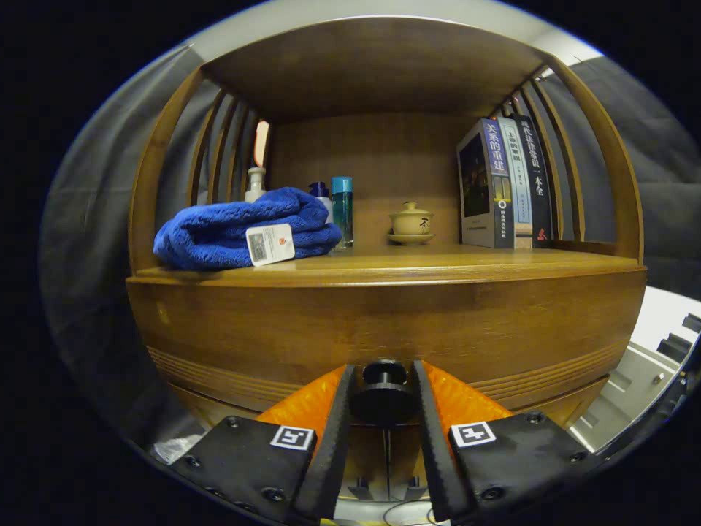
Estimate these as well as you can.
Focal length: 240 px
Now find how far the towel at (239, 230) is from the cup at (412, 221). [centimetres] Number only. 29.9
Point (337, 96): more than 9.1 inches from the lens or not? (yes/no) Yes.
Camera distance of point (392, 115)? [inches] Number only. 18.3
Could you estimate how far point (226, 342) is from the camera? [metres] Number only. 0.153
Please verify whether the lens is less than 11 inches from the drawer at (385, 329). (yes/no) Yes.
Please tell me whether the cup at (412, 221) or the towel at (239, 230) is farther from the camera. cup
